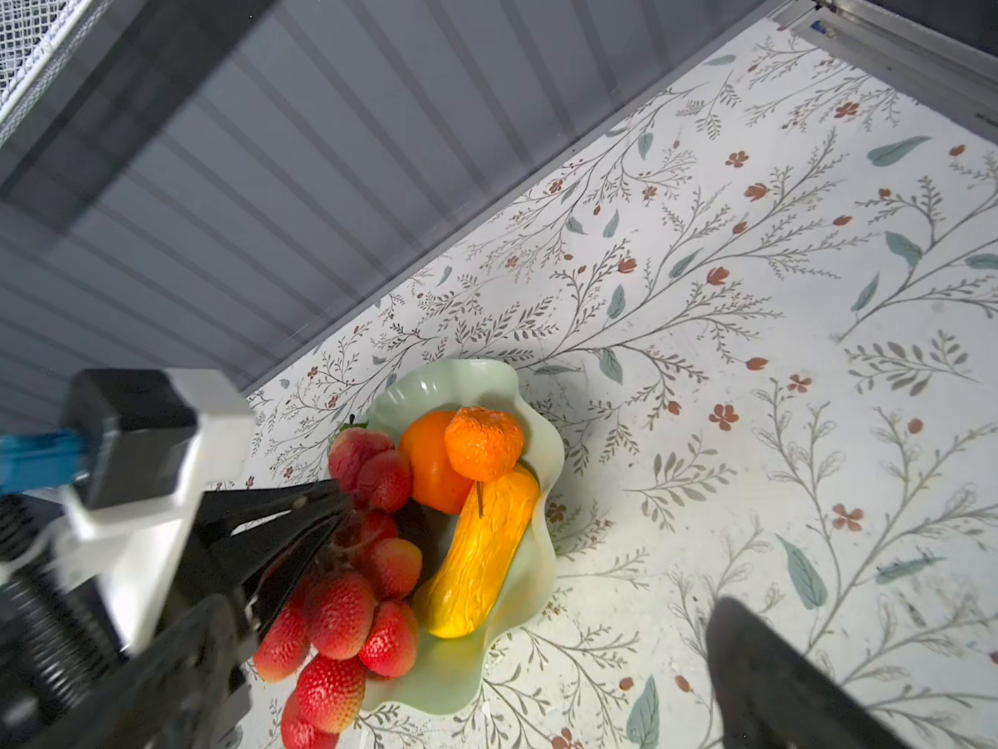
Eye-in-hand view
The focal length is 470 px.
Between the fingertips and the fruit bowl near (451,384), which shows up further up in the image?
the fruit bowl near (451,384)

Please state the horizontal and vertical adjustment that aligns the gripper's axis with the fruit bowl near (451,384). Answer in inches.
left: 1, down: 4

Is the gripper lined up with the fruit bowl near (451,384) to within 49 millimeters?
nope

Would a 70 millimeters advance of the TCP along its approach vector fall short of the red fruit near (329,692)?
yep

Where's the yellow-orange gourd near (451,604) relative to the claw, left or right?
left

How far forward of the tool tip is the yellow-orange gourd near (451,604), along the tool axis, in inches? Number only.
6

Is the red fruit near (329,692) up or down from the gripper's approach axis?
down

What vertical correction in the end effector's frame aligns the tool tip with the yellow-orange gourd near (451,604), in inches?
down: 7

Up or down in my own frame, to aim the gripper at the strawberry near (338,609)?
down

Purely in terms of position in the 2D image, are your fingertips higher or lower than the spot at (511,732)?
higher

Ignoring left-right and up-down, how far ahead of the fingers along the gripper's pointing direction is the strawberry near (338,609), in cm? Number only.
11

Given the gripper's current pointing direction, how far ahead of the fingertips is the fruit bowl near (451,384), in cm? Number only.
27

